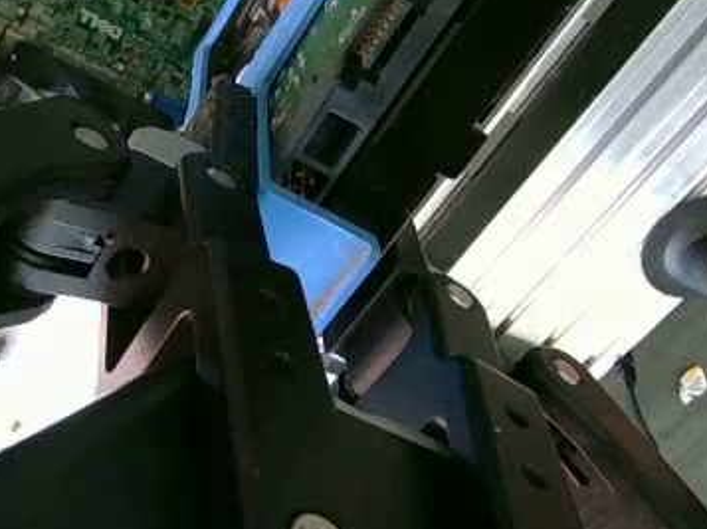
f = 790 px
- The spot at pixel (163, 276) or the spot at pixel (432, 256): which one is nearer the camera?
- the spot at pixel (163, 276)
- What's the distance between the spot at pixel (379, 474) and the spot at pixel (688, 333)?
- 182.7 centimeters
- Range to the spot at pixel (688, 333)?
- 177.1 centimeters
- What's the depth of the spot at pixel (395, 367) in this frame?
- 12.7 centimeters
